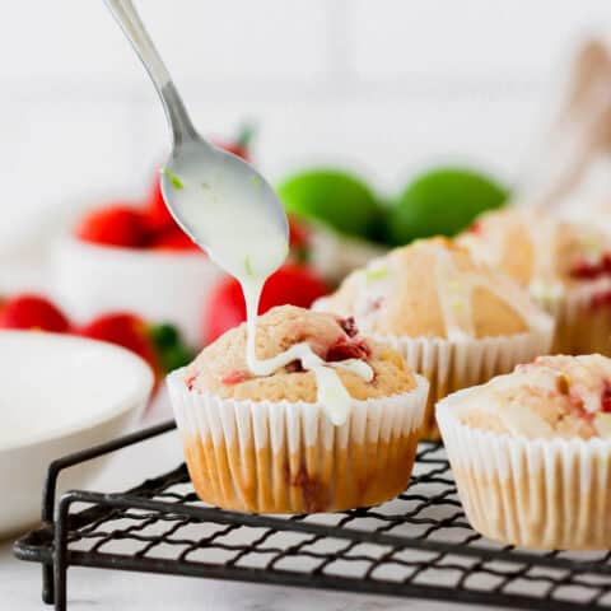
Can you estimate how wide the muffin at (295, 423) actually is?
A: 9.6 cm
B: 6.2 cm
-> B
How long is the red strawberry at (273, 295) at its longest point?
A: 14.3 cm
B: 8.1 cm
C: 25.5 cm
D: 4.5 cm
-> D
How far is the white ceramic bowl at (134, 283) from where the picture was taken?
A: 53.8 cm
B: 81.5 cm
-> B
